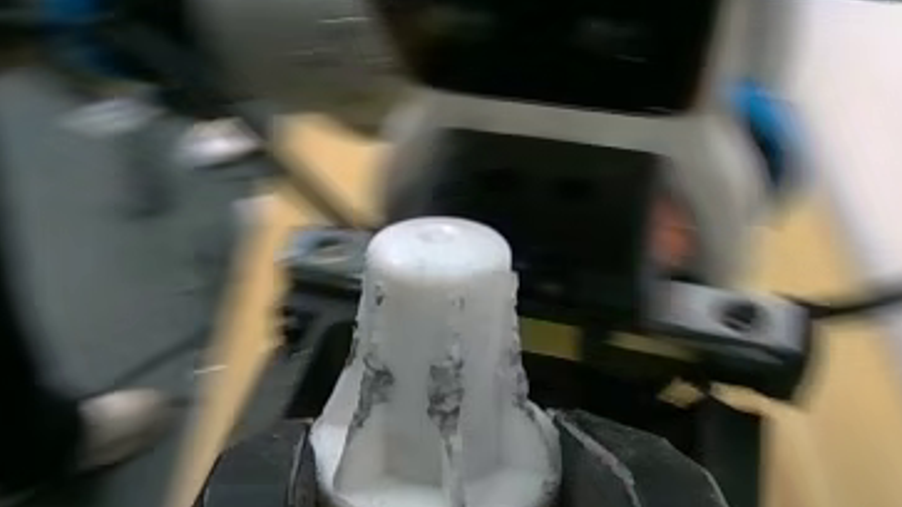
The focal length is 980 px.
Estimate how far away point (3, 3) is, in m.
0.256
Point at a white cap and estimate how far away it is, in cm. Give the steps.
Location: (433, 443)
Edges: (317, 453), (555, 443)
Size in pixels = √((555 - 317)² + (453 - 443)²) = 238 px
Real size ≈ 2.3 cm
Distance from the camera = focal length × real size / size in pixels = 980 × 2.3 / 238 = 9.5 cm
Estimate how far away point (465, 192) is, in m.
0.150
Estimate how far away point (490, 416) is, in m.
0.089
